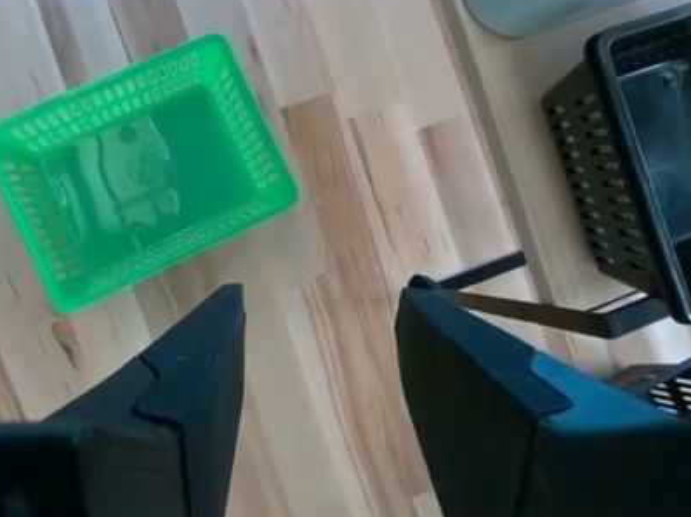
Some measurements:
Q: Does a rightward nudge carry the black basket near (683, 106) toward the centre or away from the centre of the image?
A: Away from the centre.
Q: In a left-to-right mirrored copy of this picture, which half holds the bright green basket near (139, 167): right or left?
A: Right.
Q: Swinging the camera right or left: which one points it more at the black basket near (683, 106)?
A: Right.
